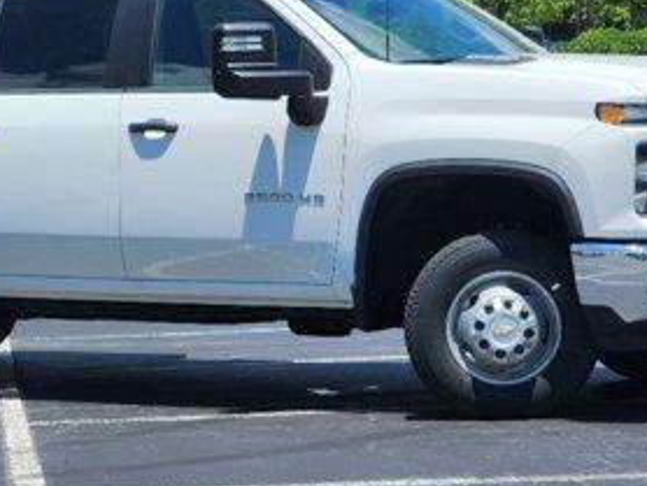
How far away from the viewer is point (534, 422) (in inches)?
389

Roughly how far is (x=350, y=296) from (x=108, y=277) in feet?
4.10

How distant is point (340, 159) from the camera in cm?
996

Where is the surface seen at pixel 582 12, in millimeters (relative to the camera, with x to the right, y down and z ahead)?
(8917, -7939, 78801)

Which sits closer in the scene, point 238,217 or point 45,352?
point 238,217

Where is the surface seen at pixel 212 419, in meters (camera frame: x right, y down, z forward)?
(-0.50, 0.80, 10.30)

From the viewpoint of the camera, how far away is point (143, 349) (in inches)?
534

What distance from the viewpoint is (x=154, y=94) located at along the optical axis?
10437 mm

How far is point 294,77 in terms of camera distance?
32.4 feet

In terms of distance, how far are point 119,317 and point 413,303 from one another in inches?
64.2

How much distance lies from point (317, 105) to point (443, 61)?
612 mm

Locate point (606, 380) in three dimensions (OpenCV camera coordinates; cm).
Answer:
(142, 69, 1158)

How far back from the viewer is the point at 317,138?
1001 cm

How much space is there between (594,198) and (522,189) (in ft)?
1.66

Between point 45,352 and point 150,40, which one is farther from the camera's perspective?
point 45,352

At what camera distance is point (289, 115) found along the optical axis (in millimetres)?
10033

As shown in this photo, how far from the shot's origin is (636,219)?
946 centimetres

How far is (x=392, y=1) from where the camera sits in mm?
10610

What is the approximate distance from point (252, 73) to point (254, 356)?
3523mm

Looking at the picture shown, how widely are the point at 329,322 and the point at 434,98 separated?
1296 mm

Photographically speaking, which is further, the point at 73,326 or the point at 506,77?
the point at 73,326
